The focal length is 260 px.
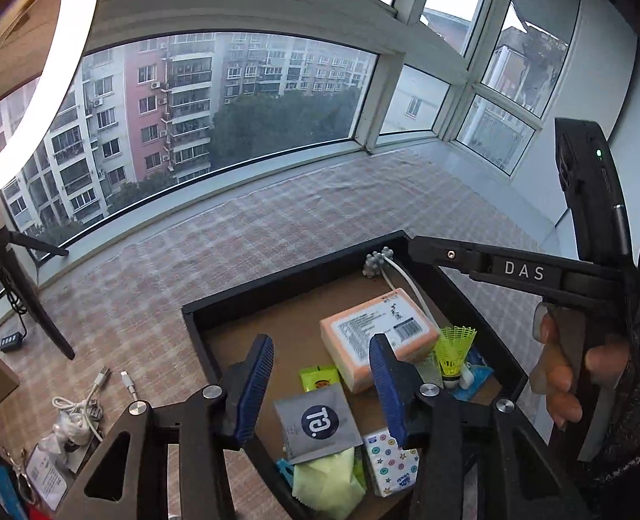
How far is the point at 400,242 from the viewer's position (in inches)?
16.48

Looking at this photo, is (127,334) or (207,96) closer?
(127,334)

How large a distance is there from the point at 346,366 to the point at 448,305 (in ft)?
0.715

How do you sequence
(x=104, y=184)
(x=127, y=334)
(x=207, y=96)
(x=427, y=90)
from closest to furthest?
1. (x=127, y=334)
2. (x=104, y=184)
3. (x=207, y=96)
4. (x=427, y=90)

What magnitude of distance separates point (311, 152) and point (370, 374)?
548mm

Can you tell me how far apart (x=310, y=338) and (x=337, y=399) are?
90 millimetres

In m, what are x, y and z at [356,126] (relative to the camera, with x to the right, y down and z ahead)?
(0.107, -0.399, 0.706)

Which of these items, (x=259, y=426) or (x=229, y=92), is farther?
(x=229, y=92)

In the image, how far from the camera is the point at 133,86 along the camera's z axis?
0.800 ft

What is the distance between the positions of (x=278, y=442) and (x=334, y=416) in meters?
0.065

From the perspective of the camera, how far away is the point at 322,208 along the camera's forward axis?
0.498m

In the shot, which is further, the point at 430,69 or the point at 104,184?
the point at 430,69

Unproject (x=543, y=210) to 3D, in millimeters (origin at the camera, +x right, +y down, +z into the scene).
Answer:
(1094, -263, 930)

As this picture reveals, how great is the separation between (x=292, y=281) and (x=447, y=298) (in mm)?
237

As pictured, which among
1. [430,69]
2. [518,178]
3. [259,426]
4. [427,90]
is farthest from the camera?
[518,178]

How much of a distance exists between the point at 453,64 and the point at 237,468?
1267mm

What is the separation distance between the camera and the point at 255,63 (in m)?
0.368

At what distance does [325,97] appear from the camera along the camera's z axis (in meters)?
0.550

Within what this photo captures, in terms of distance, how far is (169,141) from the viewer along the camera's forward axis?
359 mm

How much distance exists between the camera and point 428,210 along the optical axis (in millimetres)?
589

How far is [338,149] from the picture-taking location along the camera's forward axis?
2.215 feet

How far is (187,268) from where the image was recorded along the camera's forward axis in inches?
13.46

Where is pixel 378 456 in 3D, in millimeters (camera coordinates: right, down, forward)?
(57, 192, 201)
